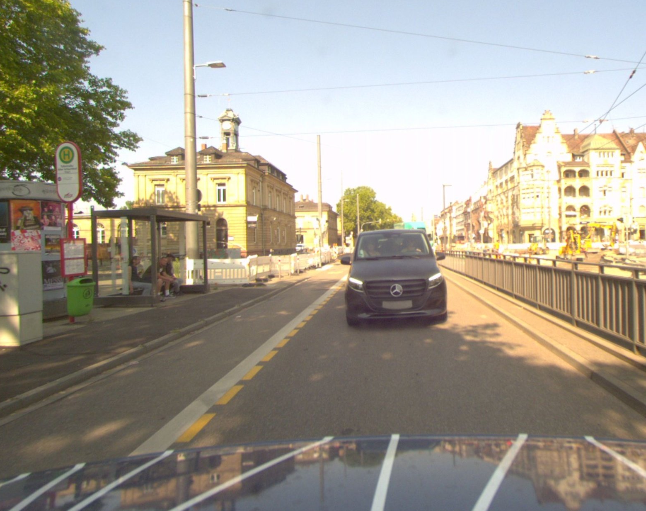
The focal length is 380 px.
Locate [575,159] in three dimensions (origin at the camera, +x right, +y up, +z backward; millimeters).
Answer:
(46437, 17689, -61000)

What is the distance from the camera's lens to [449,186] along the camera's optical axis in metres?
20.0

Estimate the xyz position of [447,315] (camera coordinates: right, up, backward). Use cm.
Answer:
(277, -132, -791)

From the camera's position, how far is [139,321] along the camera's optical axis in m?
9.36

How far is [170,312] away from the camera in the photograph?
10381 mm

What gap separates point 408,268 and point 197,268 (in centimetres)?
1001

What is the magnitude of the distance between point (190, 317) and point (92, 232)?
3318mm

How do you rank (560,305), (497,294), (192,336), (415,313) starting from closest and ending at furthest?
(560,305) < (415,313) < (192,336) < (497,294)

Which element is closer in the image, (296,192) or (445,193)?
(445,193)

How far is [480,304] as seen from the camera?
844 cm

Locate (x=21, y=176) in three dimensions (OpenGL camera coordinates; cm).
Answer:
(-2066, 569, -3143)

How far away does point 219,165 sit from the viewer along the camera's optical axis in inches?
1699

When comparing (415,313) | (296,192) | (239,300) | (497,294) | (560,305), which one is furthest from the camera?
(296,192)

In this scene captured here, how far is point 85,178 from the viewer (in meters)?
25.6

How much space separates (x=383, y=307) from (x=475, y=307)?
10.8 feet

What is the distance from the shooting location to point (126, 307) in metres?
10.4

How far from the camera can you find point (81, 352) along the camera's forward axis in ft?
22.8

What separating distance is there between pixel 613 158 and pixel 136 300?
7566cm

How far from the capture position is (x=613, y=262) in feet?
75.4

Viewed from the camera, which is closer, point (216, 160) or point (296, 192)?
point (216, 160)

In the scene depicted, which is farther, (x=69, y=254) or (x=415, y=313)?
(x=69, y=254)

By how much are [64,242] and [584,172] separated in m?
76.3

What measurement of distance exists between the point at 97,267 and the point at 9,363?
15.0 ft
